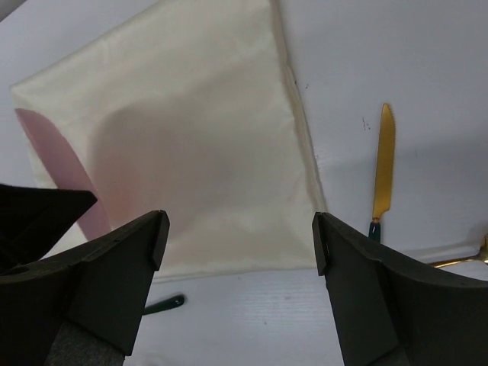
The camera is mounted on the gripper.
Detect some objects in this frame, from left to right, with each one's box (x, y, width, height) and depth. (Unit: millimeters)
- cream cloth napkin: [11, 0, 313, 280], 375 mm
- dark green utensil handle: [143, 294, 42, 21], 410 mm
- gold knife: [368, 104, 28, 138], 293 mm

